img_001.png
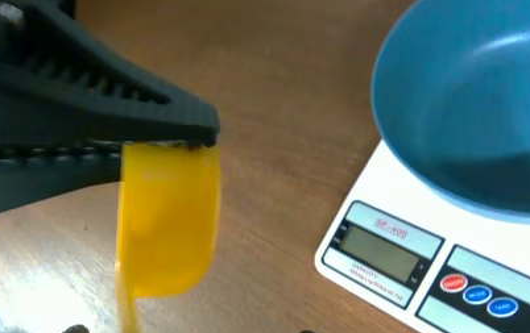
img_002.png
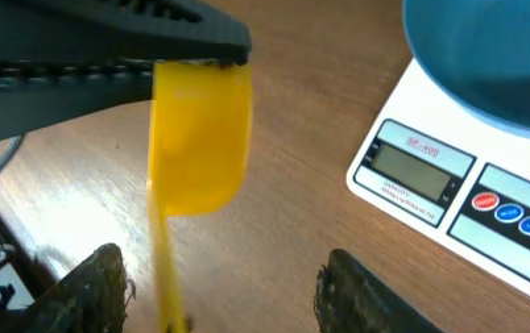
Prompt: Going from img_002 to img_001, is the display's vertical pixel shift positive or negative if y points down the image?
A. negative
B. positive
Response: B

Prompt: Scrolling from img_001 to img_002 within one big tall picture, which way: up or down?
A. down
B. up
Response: A

